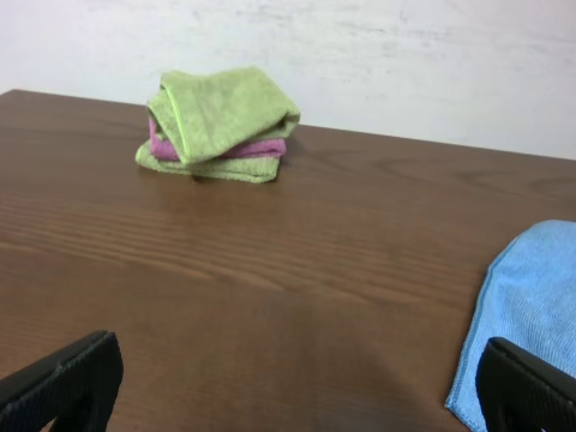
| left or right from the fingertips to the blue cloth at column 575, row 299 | right |
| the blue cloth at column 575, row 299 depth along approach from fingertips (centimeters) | 20.8 |
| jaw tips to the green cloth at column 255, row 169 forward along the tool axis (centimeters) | 36.6 |
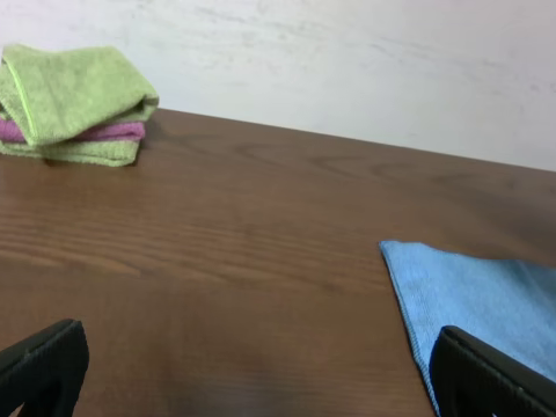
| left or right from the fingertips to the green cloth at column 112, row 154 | left |
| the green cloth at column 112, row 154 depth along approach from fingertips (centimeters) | 34.4 |
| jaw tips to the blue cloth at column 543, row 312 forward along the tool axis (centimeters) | 22.1 |
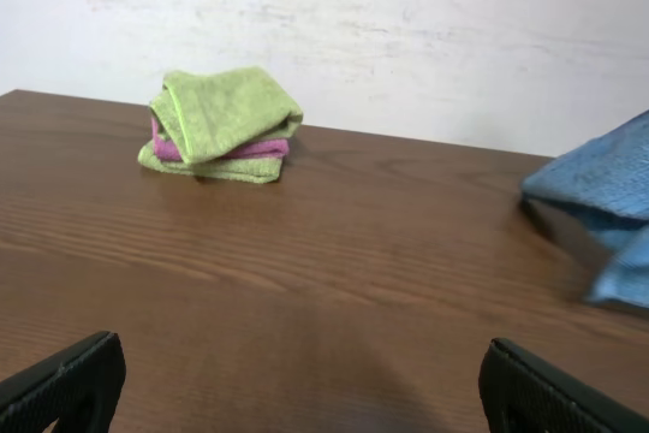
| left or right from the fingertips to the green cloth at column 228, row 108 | left |
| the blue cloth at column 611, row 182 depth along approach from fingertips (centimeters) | 23.1 |
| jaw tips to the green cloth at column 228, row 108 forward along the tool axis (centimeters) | 38.6 |
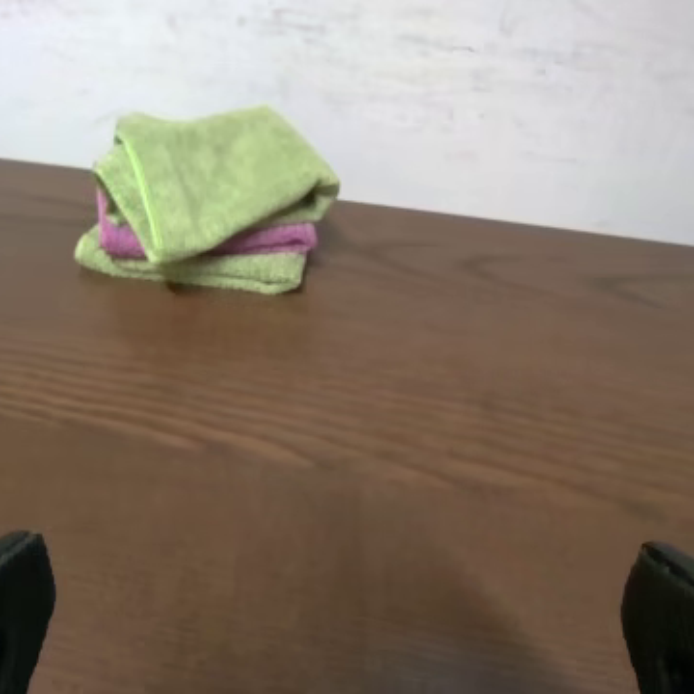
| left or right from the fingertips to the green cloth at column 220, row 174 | left |
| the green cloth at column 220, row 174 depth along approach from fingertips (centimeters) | 38.7 |
